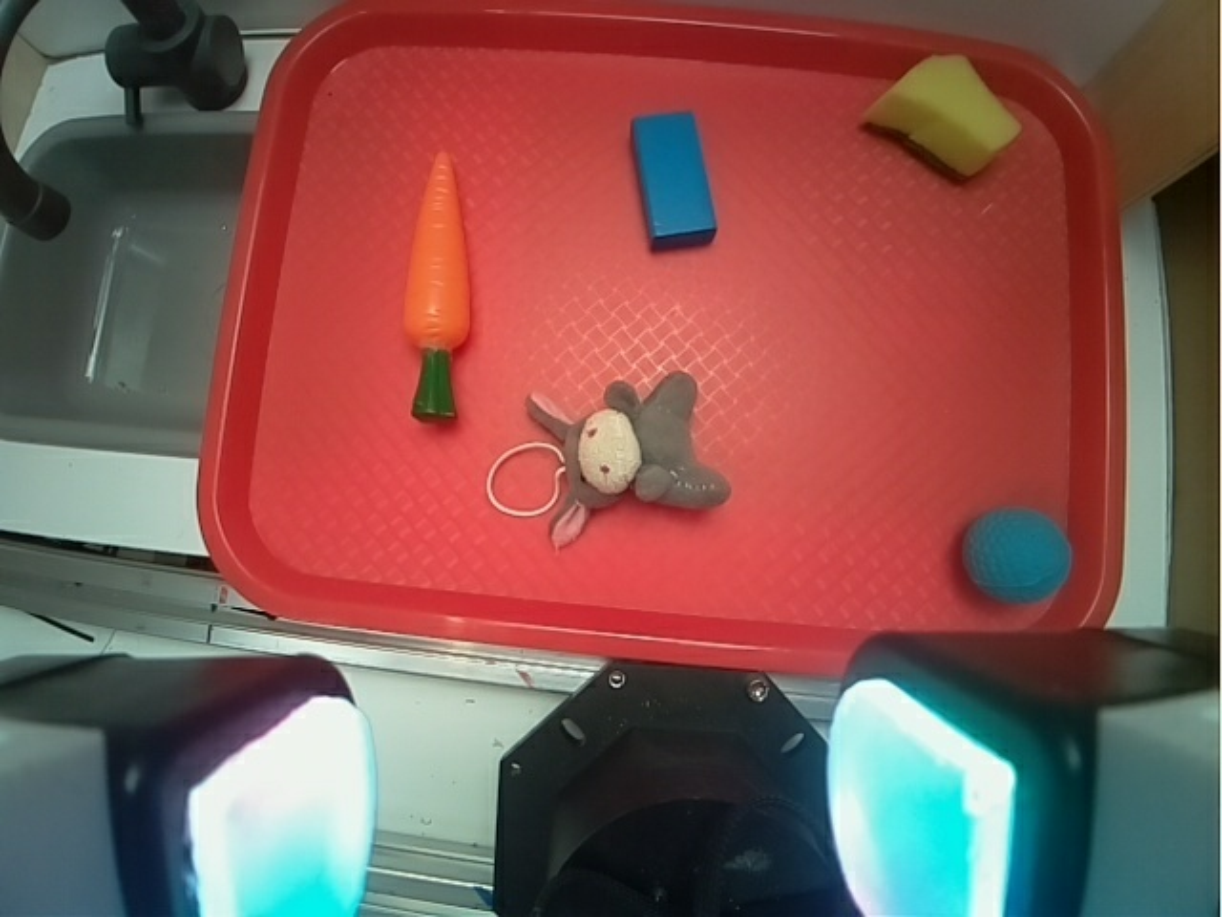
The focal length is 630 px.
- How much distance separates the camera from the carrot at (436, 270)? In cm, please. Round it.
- 27 cm.
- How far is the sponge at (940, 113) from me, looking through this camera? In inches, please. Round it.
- 11 in.
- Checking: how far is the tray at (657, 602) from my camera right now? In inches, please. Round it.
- 11 in.
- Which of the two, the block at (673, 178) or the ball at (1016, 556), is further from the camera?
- The block.
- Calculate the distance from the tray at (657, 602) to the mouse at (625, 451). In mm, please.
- 76 mm.
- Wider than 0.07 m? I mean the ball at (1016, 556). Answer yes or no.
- No.
